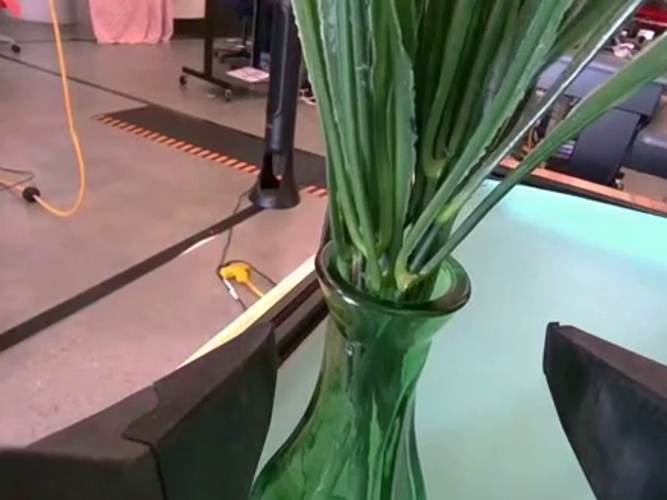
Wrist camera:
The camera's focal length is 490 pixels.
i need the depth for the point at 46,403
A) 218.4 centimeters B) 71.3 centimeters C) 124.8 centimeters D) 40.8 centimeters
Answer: C) 124.8 centimeters
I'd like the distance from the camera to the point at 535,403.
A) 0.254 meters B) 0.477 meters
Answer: A) 0.254 meters
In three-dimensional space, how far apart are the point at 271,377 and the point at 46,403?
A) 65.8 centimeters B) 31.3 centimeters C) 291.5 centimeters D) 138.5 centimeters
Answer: D) 138.5 centimeters
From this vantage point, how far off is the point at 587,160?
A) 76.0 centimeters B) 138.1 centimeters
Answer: A) 76.0 centimeters
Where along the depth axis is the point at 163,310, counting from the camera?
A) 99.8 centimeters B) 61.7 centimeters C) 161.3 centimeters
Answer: C) 161.3 centimeters
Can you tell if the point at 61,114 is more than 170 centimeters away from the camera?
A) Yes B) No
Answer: A) Yes
